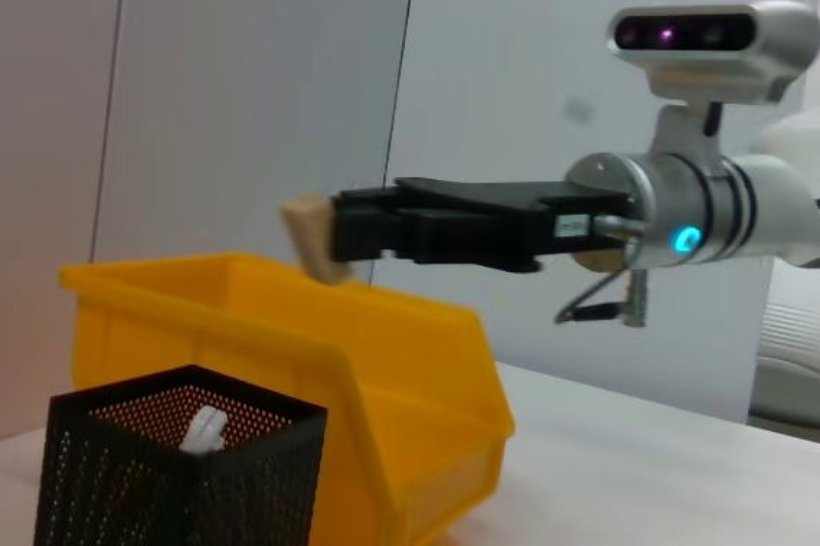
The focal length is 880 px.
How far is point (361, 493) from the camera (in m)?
0.392
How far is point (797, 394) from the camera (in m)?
2.525
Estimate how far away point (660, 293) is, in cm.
87.3
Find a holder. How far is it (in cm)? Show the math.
Pixel: (172, 467)
Opposite edges: (43, 455), (320, 455)
Apparent span = 320 - 43 = 277 px
True span ≈ 9.7 cm
Distance from the camera = focal length * true span / apparent span = 880 * 9.7 / 277 = 30.8 cm
